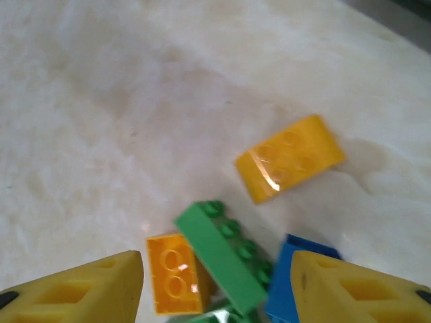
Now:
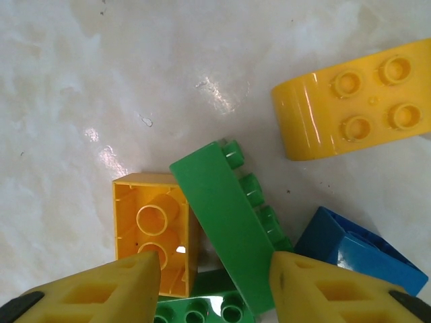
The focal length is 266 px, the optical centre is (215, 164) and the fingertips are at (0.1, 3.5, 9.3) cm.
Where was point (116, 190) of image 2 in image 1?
[148, 244]
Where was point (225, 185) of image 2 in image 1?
[207, 226]
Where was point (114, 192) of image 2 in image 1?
[147, 245]
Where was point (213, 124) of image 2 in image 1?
[203, 192]
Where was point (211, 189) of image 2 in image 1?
[200, 230]
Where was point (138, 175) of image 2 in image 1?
[163, 234]
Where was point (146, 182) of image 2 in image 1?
[165, 235]
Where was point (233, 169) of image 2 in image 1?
[213, 216]
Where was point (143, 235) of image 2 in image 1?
[168, 271]
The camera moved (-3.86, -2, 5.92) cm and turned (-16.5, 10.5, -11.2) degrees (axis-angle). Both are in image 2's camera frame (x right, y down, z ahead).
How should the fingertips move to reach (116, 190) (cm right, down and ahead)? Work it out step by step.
Same point in image 1: (148, 244)
Lens distortion: small
Without the rotation = (148, 244) rotated by (16.5, -10.5, 11.2) degrees = (89, 148)
Disparity in y = 148 − 190 = -42 px
Pixels from centre = 148 − 164 = -16 px
Depth = (focal length × move down − pixels from centre × move ahead) / disparity = (266 × (-2) − (-16) × 5.92) / (-42) = (-532 − (-94.72)) / (-42) = -437.28 / (-42) = 10.4 cm
Right of the camera = (x − centre x) × depth / focal length = (116 − 215) × 10.4 / 266 = -3.9 cm
Down from the camera = (y − centre y) × depth / focal length = (190 − 164) × 10.4 / 266 = 1.0 cm
Offset = (right, down, depth) − fingertips = (-3.9, 1.0, 10.4) − (0.1, 3.5, 9.3) = (-4.0, -2.5, 1.1) cm
Would the fingertips close on that exact spot? no
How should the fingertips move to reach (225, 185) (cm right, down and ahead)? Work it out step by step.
Same point in image 1: (207, 226)
Lens distortion: small
Without the rotation = (207, 226) rotated by (16.5, -10.5, 11.2) degrees = (154, 142)
Disparity in x = 154 − 225 = -71 px
Pixels from centre = 154 − 215 = -61 px
Depth = (focal length × move right − pixels from centre × move ahead) / disparity = (266 × (-3.86) − (-61) × 5.92) / (-71) = (-1026.76 − (-361.12)) / (-71) = -665.64 / (-71) = 9.4 cm
Right of the camera = (x − centre x) × depth / focal length = (225 − 215) × 9.4 / 266 = 0.4 cm
Down from the camera = (y − centre y) × depth / focal length = (185 − 164) × 9.4 / 266 = 0.7 cm
Offset = (right, down, depth) − fingertips = (0.4, 0.7, 9.4) − (0.1, 3.5, 9.3) = (0.3, -2.8, 0.1) cm
Would the fingertips close on that exact spot? no
